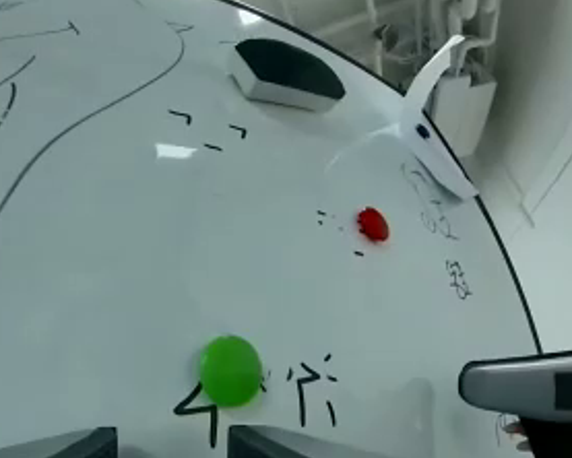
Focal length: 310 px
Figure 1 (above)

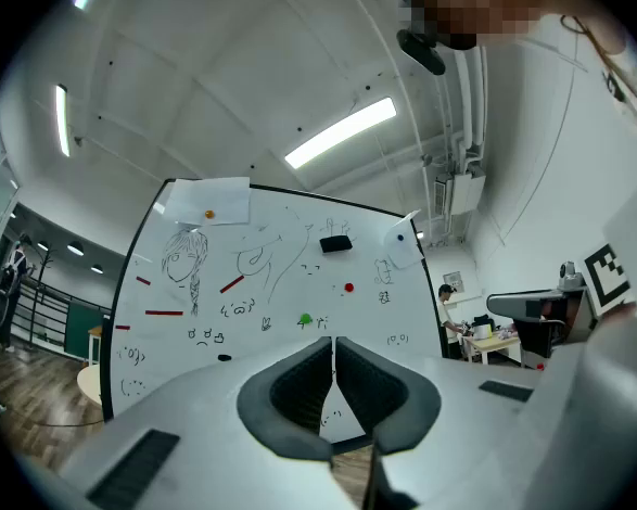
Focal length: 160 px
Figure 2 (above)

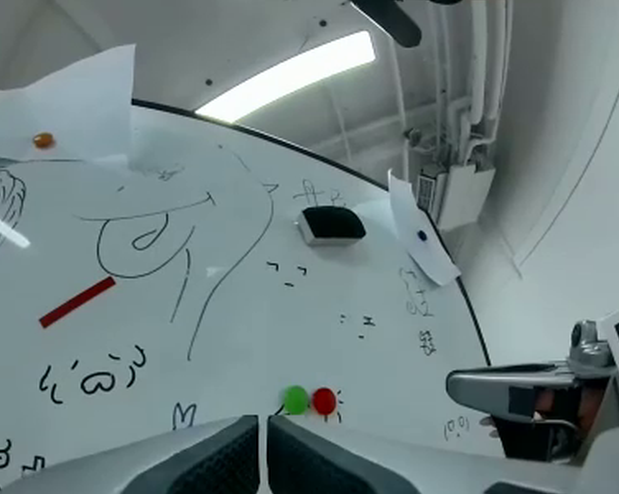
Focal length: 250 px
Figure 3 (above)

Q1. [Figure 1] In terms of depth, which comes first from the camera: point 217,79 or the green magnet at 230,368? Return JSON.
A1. {"answer": "green magnet at 230,368"}

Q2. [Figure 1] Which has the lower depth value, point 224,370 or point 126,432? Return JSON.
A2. {"answer": "point 126,432"}

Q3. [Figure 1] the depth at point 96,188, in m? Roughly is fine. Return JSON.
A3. {"answer_m": 0.13}

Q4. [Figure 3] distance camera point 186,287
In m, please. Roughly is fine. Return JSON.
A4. {"answer_m": 0.24}

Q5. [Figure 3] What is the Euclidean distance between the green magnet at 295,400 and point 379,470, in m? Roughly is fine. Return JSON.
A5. {"answer_m": 0.19}

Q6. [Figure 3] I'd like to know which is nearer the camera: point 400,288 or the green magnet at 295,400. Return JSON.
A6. {"answer": "green magnet at 295,400"}

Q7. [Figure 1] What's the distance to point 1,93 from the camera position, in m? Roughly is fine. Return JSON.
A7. {"answer_m": 0.13}

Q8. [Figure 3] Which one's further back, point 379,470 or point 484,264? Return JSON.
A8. {"answer": "point 484,264"}

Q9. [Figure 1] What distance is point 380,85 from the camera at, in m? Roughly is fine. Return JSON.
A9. {"answer_m": 0.60}

